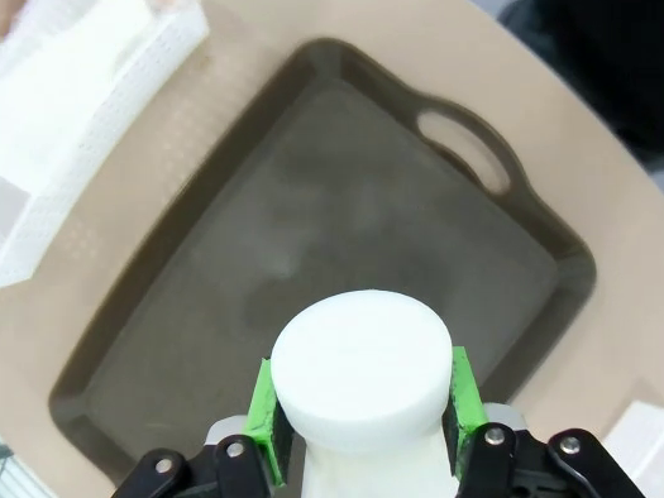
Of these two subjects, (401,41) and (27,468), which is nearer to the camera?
(401,41)

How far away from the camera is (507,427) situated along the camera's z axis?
0.326 feet

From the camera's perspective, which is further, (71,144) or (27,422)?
(27,422)

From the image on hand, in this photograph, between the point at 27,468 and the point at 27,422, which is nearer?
the point at 27,422

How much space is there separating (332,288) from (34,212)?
22.7 cm

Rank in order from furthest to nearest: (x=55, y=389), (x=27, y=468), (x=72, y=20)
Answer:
(x=27, y=468)
(x=72, y=20)
(x=55, y=389)

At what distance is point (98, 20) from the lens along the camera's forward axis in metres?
0.341

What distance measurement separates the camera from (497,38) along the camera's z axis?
33.3 centimetres

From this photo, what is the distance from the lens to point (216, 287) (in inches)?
13.20

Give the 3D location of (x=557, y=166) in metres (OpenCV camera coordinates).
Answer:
(0.178, -0.068, 0.333)

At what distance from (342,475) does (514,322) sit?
253mm

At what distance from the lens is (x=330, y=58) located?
317 mm

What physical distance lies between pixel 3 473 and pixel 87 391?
0.366m

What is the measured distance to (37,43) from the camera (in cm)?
34.2

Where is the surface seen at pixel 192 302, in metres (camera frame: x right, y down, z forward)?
(-0.106, 0.040, 0.336)

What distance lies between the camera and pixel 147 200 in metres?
0.341

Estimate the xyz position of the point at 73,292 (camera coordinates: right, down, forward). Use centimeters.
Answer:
(-21.7, 3.4, 34.3)

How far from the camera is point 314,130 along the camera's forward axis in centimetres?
33.4

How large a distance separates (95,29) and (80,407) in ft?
1.079

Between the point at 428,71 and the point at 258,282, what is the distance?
207 millimetres

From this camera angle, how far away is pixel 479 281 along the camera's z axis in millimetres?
331

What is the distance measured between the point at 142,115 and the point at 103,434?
0.268 metres

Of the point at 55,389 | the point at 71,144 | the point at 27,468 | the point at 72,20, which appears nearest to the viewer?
the point at 71,144
